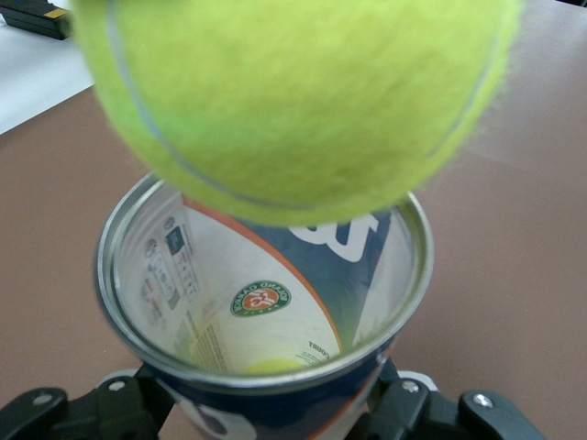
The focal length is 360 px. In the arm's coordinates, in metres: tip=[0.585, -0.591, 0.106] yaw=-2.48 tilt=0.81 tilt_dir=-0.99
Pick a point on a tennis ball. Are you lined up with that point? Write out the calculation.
Tennis ball: at (286, 112)
Going straight down, the gripper lands at: (274, 358)
Offset right in the image ≈ -0.001 m
Offset up in the image ≈ 0.004 m
Image right, in the arm's axes = (cos(yaw), sin(yaw)) = (cos(-2.48), sin(-2.48)) = (-0.789, -0.614)
Image up, in the arm's axes = (-sin(yaw), cos(yaw)) = (0.614, -0.789)
Move = offset right × image right + offset up × image up = -0.001 × (-0.789, -0.614) + 0.004 × (0.614, -0.789) = (0.003, -0.003) m
Target = tip + move = (0.585, -0.591) + (0.003, -0.003) = (0.588, -0.594) m
Distance to move = √(0.003² + (-0.003)²) = 0.004 m
Lined up (within 0.02 m)? 0.004 < 0.02, so yes
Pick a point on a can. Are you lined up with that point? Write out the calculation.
Can: at (266, 325)
Going straight down, the gripper lands at: (274, 358)
Offset right in the image ≈ -0.004 m
Offset up in the image ≈ 0.027 m
Image right, in the arm's axes = (cos(yaw), sin(yaw)) = (cos(-2.48), sin(-2.48)) = (-0.789, -0.614)
Image up, in the arm's axes = (-sin(yaw), cos(yaw)) = (0.614, -0.789)
Move = offset right × image right + offset up × image up = -0.004 × (-0.789, -0.614) + 0.027 × (0.614, -0.789) = (0.020, -0.019) m
Target = tip + move = (0.585, -0.591) + (0.020, -0.019) = (0.605, -0.610) m
Distance to move = √(0.020² + (-0.019)²) = 0.028 m
Lined up (within 0.02 m)? 0.028 ≥ 0.02, so no
